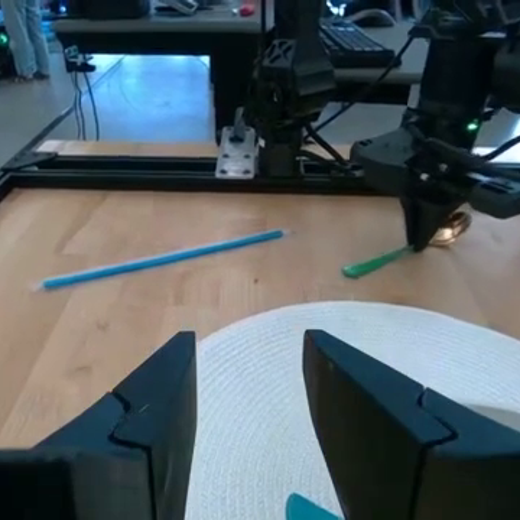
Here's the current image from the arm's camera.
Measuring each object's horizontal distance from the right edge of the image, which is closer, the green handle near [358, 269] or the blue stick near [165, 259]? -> the green handle
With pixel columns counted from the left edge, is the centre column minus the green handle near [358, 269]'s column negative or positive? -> negative
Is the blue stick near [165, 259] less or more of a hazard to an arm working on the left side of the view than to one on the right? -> more
